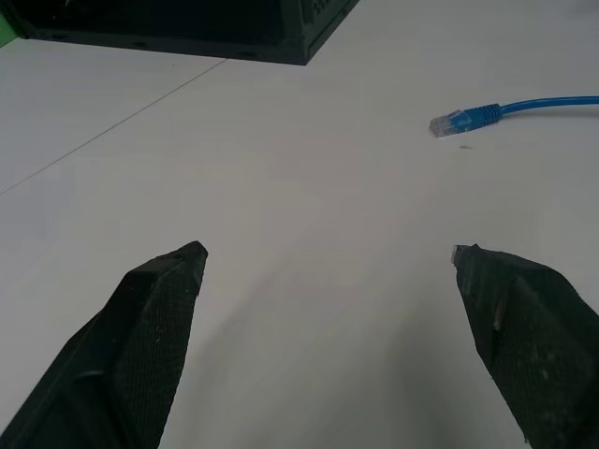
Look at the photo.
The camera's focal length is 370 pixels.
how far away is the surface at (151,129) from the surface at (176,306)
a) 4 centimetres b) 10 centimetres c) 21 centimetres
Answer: c)
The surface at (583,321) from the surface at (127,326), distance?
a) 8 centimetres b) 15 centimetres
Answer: a)
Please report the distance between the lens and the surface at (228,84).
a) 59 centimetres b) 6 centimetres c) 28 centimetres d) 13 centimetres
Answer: c)
